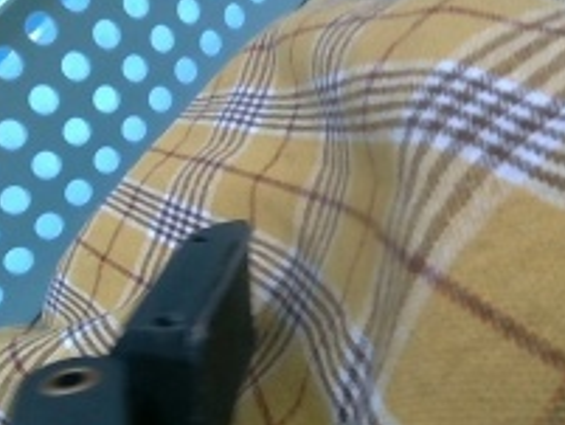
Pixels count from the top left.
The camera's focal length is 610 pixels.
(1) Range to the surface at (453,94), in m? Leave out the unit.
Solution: 0.060
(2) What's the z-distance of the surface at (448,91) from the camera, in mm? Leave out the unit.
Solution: 61
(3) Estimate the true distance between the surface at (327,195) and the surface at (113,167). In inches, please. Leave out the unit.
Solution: 5.6
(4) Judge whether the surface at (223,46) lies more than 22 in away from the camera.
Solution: Nope.
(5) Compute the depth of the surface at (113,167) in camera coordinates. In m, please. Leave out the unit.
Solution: 0.228
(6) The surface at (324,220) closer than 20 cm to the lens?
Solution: Yep.
